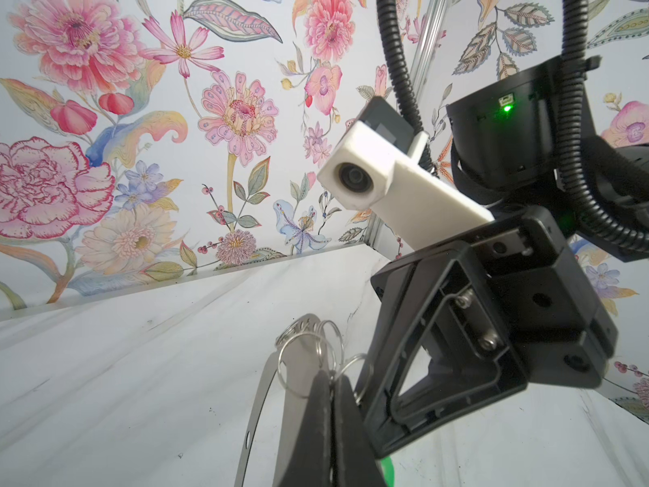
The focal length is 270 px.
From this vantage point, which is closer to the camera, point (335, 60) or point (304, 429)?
point (304, 429)

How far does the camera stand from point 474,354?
124 millimetres

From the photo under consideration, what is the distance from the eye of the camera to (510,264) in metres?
0.123

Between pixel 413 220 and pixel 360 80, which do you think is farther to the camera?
pixel 360 80

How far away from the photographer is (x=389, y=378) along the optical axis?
0.109 metres

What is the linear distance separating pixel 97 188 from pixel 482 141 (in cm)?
50.3

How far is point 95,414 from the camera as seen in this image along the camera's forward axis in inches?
11.91

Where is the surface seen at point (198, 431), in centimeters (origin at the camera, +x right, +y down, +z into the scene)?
(-13.8, 19.2, 30.9)

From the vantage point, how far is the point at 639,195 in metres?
0.147

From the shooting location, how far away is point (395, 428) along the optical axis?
10.6 cm

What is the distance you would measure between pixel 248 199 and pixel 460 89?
591mm

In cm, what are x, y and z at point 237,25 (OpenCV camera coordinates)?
(-14.1, -33.2, 44.0)

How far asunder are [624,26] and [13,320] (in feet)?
3.483

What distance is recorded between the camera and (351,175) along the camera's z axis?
0.137 m

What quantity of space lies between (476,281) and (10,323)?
0.551 m

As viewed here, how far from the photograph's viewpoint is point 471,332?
0.419 feet

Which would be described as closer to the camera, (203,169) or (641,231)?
(641,231)

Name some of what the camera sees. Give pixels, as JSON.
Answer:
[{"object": "keyring", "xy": [279, 373]}]
